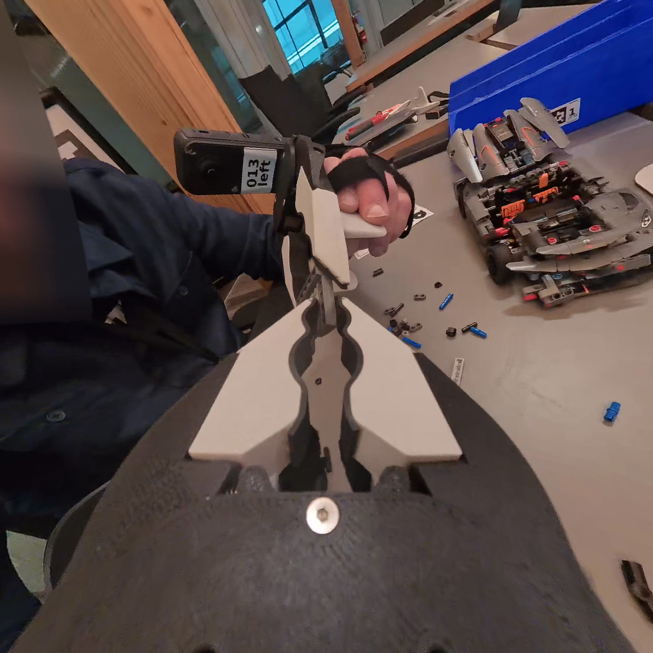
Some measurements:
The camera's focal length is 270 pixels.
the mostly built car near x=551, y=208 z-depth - 11.4 in.
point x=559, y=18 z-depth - 29.0 in.
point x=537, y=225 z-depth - 10.5 in.
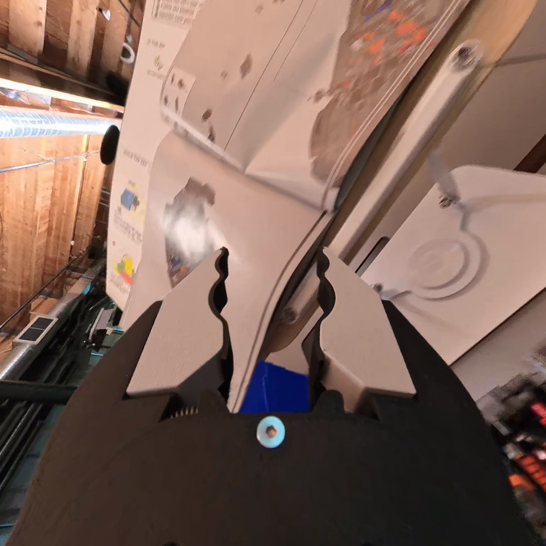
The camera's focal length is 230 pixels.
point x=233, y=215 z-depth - 7.4 in.
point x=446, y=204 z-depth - 10.5 in.
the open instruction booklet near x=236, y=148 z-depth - 7.4 in.
